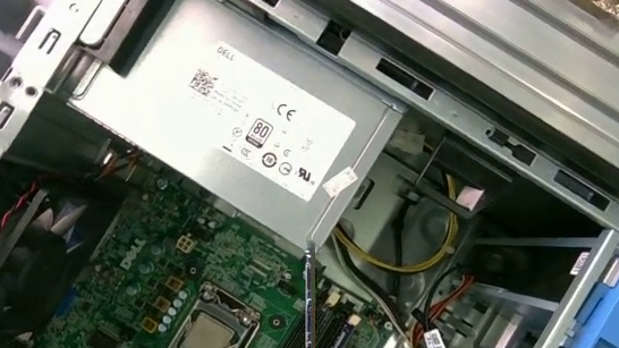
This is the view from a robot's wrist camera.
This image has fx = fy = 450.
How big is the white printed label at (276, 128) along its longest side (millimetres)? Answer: 75 millimetres
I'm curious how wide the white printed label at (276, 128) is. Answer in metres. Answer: 0.042 metres
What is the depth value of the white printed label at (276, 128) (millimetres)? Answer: 204 millimetres
